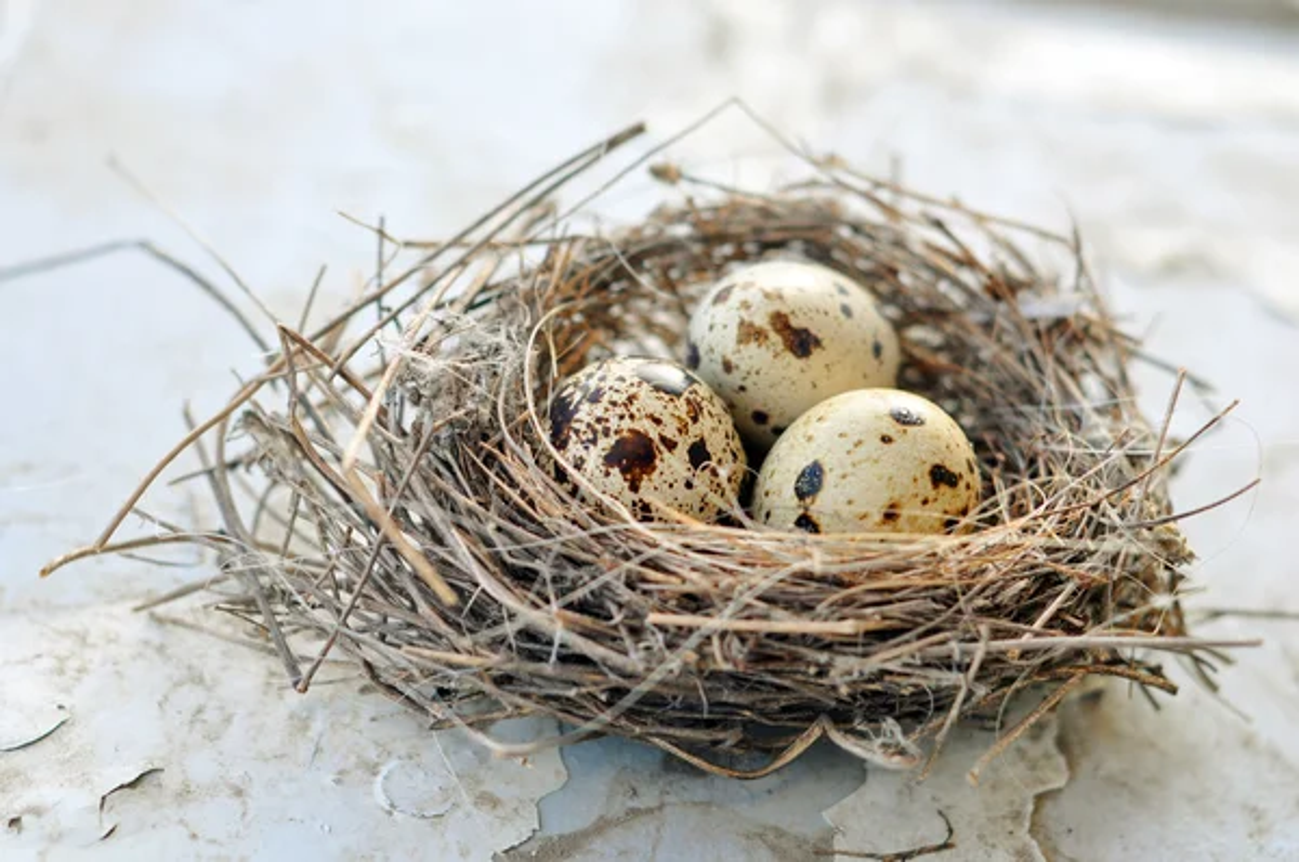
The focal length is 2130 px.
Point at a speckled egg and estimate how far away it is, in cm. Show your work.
Pixel: (869, 468)
Edge pixels: (758, 477), (977, 462)
Span in the image = √((977 − 758)² + (477 − 462)²) = 220 px
Actual span ≈ 3.1 cm
Distance = focal length × actual span / span in the image = 2130 × 3.1 / 220 = 30.0 cm
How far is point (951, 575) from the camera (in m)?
0.281
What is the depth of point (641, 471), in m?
0.301
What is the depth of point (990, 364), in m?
0.348
